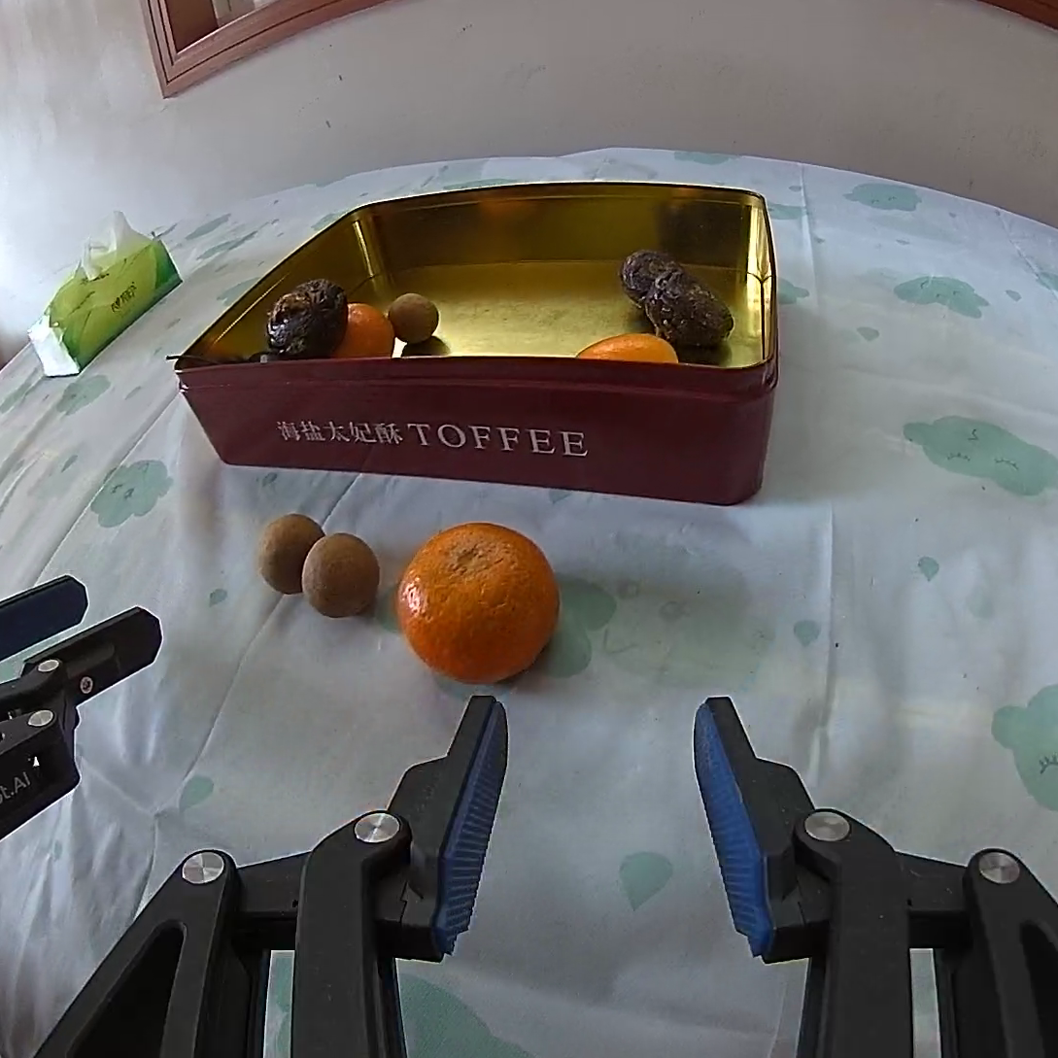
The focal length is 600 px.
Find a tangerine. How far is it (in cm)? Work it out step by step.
Position in the image: (475, 591)
Endpoints: (434, 670), (521, 536)
Span in the image = sqrt((521 - 434)^2 + (670 - 536)^2) = 160 px
Physical span: about 4.0 cm
Depth = focal length * physical span / span in the image = 600 * 4.0 / 160 = 15.0 cm
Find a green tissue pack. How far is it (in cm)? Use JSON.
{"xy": [124, 271], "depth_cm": 34.2}
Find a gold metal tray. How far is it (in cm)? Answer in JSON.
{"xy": [518, 266], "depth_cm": 31.2}
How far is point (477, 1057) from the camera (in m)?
0.097
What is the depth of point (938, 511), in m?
0.183
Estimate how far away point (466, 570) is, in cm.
14.3
